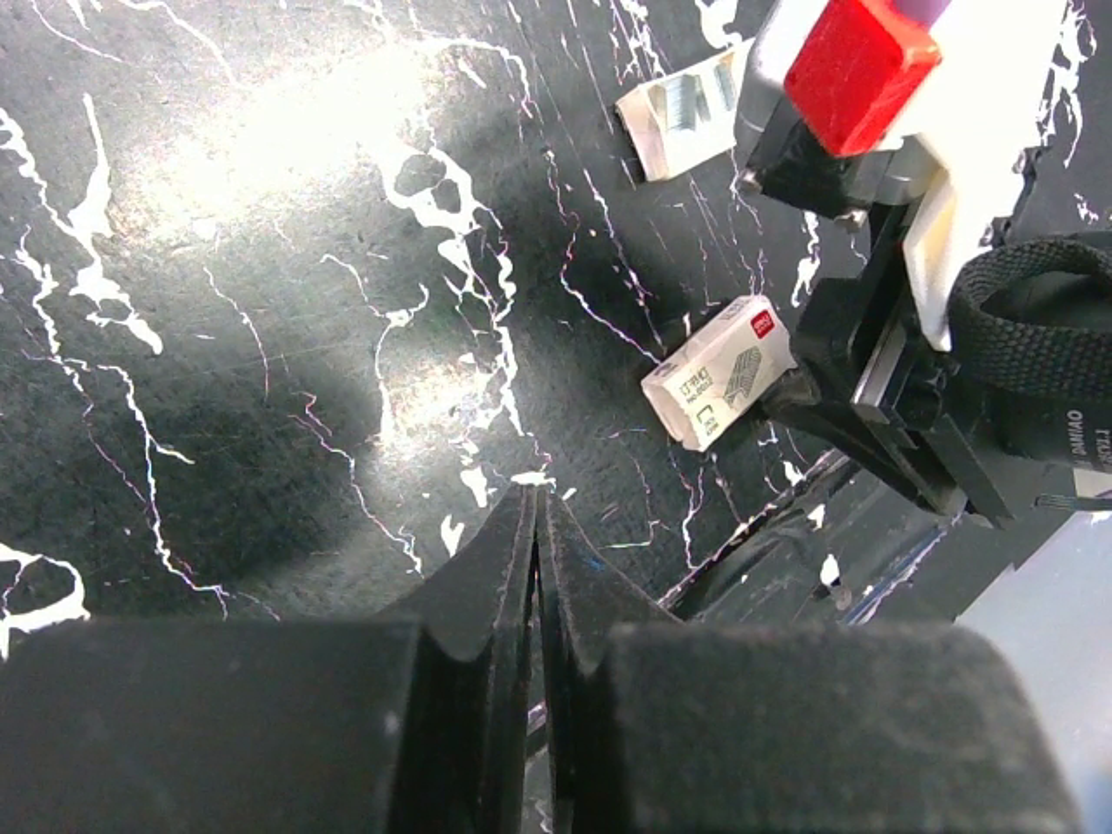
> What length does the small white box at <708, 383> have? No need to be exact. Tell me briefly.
close to 2 in
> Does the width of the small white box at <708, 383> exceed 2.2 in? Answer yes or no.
No
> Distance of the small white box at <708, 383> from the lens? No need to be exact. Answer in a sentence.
It's about 10 in away.
